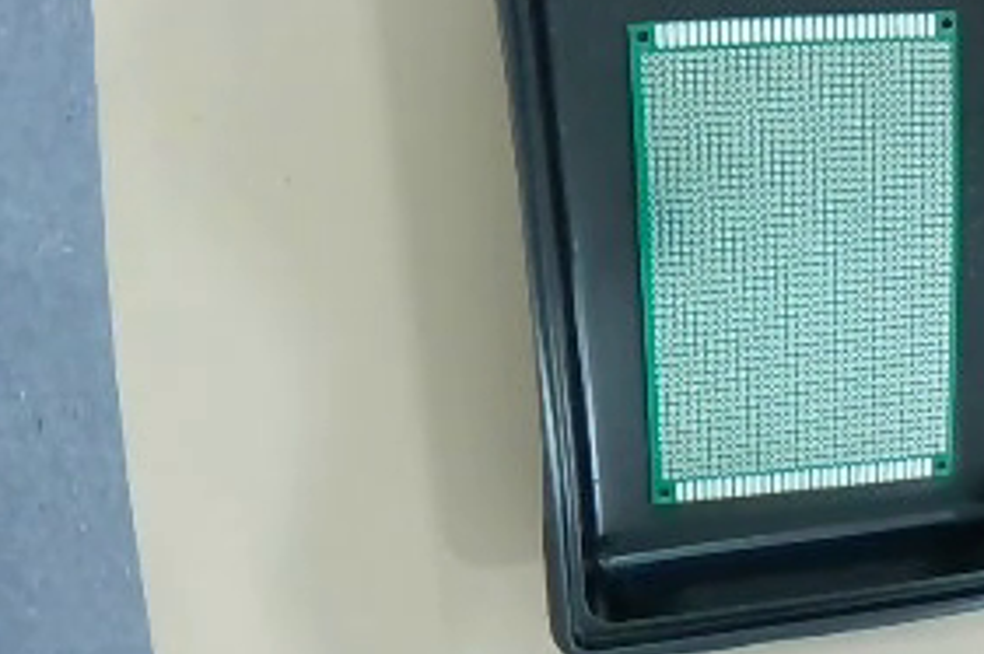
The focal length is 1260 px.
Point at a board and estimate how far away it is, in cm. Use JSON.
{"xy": [796, 257], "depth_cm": 30.0}
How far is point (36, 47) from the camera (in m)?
1.101
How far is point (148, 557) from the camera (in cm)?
31.7
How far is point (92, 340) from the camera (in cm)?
119.3
